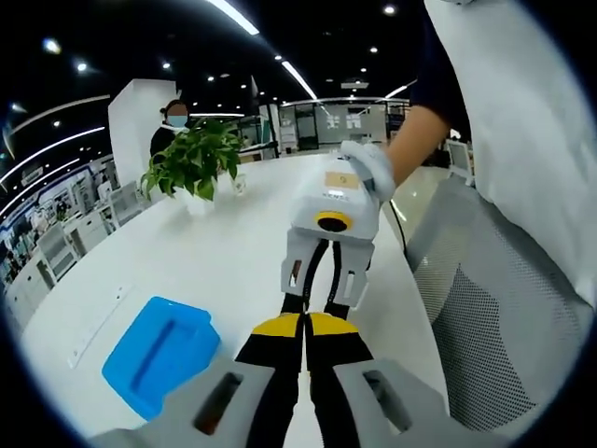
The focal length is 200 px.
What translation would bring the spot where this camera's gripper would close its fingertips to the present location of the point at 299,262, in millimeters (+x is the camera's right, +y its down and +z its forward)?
(-6, -22, 69)

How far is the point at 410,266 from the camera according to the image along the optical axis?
0.33 metres

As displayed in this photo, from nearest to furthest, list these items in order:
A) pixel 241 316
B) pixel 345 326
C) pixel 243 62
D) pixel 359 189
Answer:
pixel 345 326, pixel 359 189, pixel 241 316, pixel 243 62

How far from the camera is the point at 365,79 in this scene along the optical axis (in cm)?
429.9

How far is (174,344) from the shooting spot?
19.8 centimetres

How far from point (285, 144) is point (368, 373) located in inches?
233.86

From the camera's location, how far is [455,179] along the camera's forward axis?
0.25 m

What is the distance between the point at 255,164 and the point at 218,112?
161.08 inches

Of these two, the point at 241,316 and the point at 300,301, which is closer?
the point at 300,301

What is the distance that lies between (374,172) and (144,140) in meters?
3.33

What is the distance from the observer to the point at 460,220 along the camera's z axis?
9.12 inches

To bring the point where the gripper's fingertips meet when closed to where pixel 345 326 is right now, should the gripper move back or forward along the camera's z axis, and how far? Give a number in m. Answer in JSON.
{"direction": "back", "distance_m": 0.028}

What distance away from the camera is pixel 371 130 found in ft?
16.88

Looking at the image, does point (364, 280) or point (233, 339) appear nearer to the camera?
point (364, 280)

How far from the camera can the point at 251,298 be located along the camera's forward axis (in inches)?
11.38

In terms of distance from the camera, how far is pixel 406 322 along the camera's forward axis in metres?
0.21

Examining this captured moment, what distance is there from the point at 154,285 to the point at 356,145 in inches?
17.50

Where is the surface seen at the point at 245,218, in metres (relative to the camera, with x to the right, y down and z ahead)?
(-0.168, -0.017, 0.569)

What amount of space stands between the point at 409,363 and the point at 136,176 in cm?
345.3

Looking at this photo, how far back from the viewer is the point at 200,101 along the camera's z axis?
380.7 centimetres

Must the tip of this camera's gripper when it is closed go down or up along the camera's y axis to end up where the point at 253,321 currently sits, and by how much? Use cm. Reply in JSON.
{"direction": "down", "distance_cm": 7.8}

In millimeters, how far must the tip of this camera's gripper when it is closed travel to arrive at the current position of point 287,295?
62

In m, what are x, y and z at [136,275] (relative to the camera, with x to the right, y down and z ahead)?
(-0.410, 0.127, 0.345)

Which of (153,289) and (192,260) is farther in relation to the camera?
(192,260)

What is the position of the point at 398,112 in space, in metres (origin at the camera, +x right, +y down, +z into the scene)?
(2.958, -3.430, 4.794)

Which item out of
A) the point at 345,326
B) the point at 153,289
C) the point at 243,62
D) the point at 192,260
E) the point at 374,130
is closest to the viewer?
the point at 345,326

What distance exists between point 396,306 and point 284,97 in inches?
236.09
